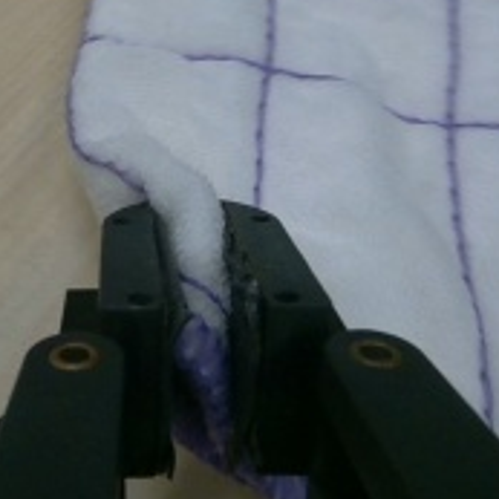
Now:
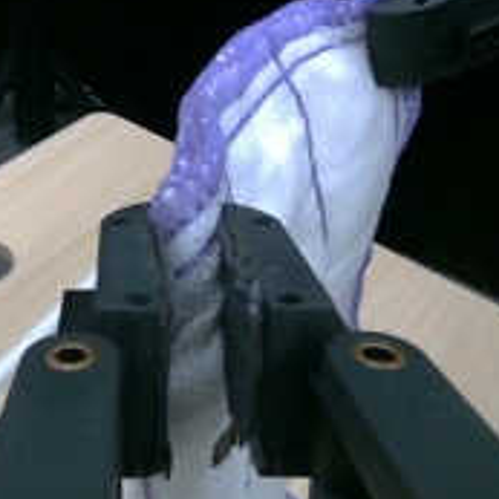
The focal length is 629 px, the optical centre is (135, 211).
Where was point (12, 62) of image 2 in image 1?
out of view
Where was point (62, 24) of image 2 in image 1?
out of view
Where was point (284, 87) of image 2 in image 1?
moved
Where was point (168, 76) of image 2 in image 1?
out of view
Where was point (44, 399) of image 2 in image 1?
on the gripper
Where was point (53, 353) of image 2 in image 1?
on the gripper
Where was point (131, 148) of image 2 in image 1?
out of view
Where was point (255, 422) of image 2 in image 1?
on the gripper
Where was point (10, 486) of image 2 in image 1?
on the gripper
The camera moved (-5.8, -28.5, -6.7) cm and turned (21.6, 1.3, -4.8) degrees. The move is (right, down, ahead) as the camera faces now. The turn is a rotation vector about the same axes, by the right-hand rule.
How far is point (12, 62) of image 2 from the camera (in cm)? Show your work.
In image 1: out of view, so can't triangulate
Depth ~ 149.5 cm
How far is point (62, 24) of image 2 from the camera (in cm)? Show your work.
In image 1: out of view, so can't triangulate
Depth ~ 150.4 cm
